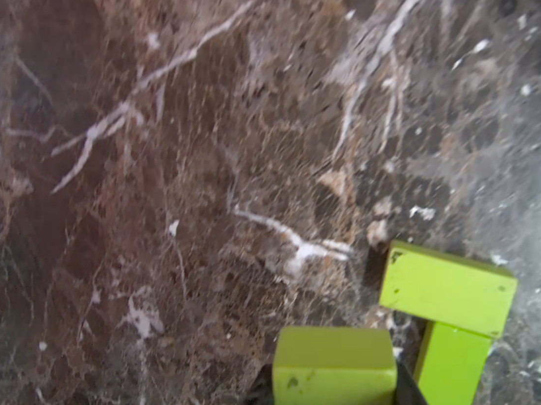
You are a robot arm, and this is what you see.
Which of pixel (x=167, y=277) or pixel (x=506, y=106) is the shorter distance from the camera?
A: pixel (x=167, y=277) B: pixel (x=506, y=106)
B
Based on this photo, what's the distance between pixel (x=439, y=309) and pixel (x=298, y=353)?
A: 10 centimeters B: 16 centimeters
A
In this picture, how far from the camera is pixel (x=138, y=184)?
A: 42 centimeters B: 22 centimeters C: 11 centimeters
B
